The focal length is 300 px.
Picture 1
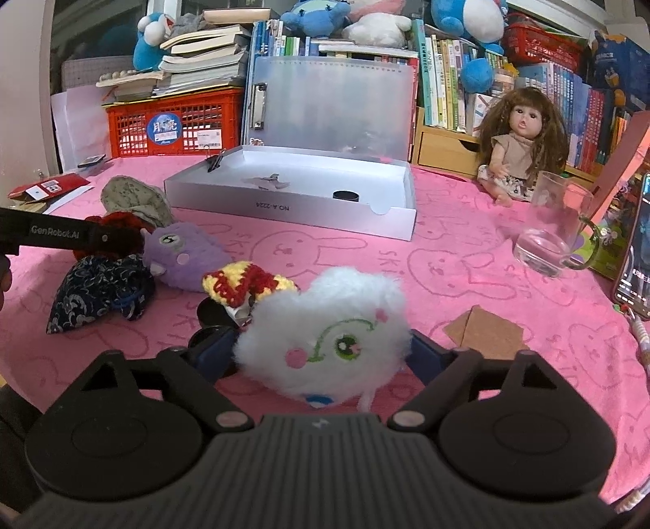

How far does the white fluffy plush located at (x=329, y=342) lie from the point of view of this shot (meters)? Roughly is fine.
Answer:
It's roughly 0.12 m from the lens.
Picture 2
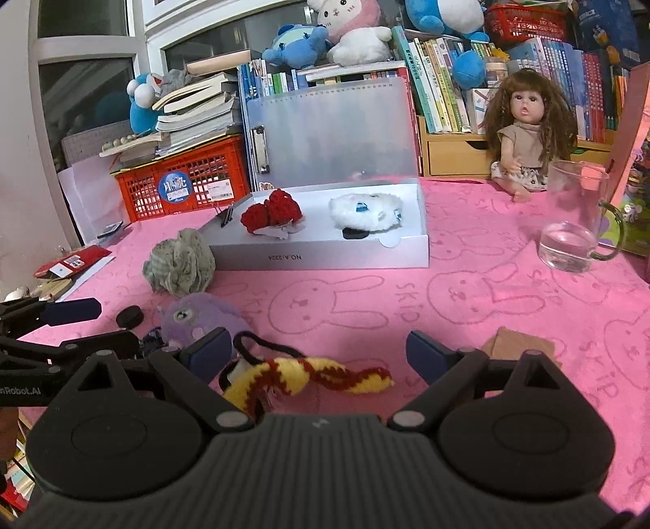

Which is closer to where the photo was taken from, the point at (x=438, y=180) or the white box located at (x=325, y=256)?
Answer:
The white box located at (x=325, y=256) is in front.
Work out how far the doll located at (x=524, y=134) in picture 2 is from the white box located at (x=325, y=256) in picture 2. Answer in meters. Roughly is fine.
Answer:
Roughly 0.43 m in a straight line.
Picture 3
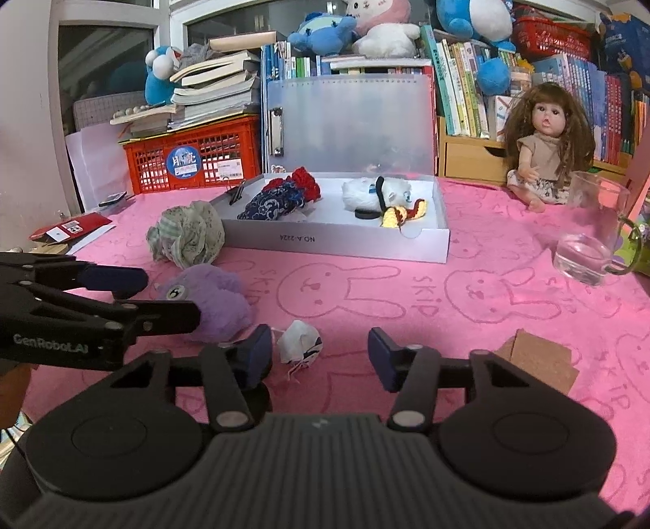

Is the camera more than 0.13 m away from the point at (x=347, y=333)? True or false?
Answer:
true
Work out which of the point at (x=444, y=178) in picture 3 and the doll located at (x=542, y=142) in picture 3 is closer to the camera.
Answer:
I'd say the doll located at (x=542, y=142) in picture 3.
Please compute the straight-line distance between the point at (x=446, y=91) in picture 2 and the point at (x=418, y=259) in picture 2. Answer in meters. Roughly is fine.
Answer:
About 0.47 m, straight-line.
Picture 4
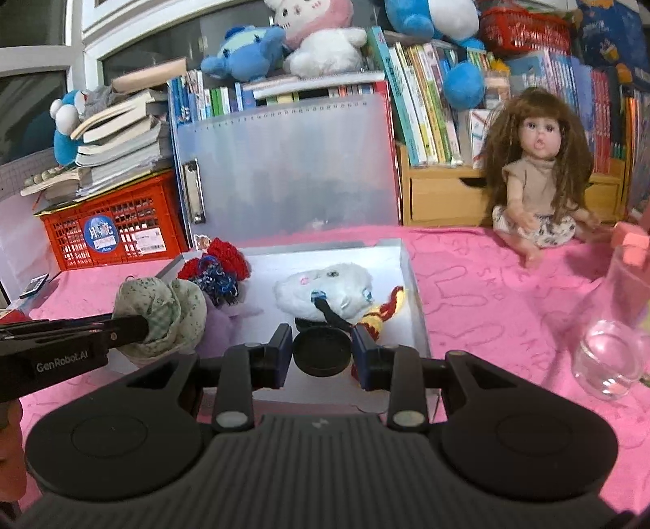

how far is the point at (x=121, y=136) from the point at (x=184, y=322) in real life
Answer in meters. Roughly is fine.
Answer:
My estimate is 0.37 m.
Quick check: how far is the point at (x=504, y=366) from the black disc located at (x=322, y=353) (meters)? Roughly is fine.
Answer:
Best guess: 0.16 m.
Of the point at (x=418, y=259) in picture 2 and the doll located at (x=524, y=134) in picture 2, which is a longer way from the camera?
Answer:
Probably the doll located at (x=524, y=134) in picture 2.
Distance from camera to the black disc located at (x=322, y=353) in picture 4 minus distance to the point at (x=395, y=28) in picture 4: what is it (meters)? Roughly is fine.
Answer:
Just about -0.27 m.
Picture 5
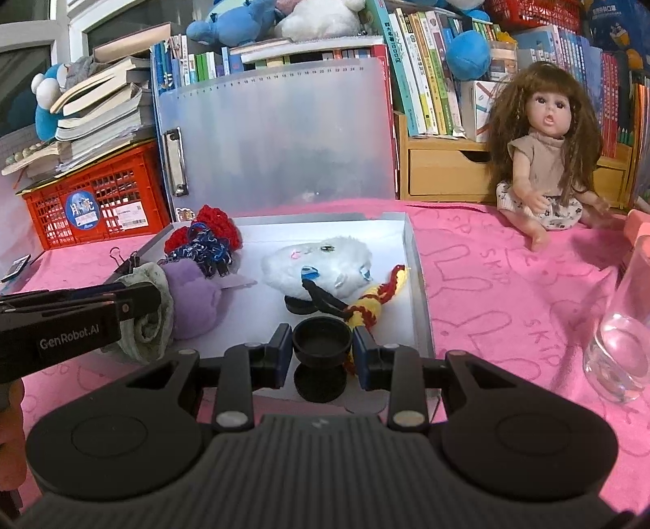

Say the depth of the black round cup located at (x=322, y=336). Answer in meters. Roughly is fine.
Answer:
Roughly 0.14 m.
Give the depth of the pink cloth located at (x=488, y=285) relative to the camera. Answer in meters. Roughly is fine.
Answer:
About 0.25 m.
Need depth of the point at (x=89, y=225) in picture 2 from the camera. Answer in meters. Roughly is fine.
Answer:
Maybe 0.57 m.
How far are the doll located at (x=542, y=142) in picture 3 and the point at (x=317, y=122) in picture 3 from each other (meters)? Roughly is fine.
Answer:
Around 0.42 m, point to point.
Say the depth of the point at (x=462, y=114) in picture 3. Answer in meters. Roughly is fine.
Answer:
Close to 0.54 m.
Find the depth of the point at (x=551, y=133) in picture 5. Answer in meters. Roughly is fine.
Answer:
It's 0.28 m away.
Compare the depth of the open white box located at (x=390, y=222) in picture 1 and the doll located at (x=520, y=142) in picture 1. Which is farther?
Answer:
The doll is the more distant one.
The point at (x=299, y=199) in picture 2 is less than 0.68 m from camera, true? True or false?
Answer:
true
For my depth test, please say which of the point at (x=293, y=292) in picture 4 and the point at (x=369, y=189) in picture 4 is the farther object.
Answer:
The point at (x=369, y=189) in picture 4 sits farther back.
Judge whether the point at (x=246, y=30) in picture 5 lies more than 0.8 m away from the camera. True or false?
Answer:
false
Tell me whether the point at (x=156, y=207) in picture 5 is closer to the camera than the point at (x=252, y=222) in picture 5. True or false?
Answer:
false
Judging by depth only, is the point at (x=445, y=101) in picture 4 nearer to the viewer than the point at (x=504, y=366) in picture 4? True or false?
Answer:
false
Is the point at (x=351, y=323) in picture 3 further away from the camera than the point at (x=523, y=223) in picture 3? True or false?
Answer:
false
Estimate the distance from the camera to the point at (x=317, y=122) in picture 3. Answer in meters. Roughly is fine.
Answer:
Looks like 0.54 m.
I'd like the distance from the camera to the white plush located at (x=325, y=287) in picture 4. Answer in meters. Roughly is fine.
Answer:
Maybe 0.25 m.
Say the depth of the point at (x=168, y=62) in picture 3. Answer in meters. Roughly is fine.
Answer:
Approximately 0.53 m.
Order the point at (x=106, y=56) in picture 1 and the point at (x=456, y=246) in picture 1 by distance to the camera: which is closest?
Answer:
That's the point at (x=456, y=246) in picture 1.
